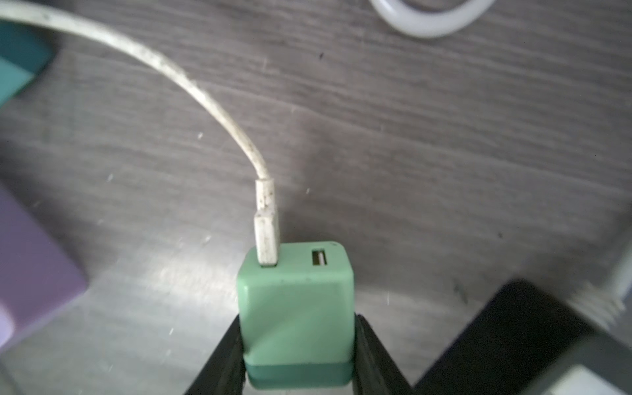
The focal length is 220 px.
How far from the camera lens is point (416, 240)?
0.339 feet

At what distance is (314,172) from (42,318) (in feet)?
0.450

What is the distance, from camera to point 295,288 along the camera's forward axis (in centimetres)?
7.3

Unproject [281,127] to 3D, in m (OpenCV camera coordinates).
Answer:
(-0.010, -0.029, 0.097)

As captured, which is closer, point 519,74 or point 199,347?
point 519,74

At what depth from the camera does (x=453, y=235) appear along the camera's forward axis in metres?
0.101

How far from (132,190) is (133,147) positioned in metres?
0.020

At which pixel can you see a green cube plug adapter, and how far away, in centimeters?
(296, 297), 7.3 centimeters

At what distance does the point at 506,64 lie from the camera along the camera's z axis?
86 mm

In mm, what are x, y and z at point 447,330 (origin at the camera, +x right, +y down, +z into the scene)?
(72, 62, 111)

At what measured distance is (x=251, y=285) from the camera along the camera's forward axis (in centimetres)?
7.3

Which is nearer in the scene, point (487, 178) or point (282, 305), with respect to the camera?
point (282, 305)

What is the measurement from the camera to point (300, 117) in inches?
3.76

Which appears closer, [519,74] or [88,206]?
[519,74]

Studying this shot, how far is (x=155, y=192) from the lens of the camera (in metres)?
0.107

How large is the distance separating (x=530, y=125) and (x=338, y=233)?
0.089m

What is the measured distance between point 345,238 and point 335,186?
0.024 metres

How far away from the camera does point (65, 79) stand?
0.099 meters
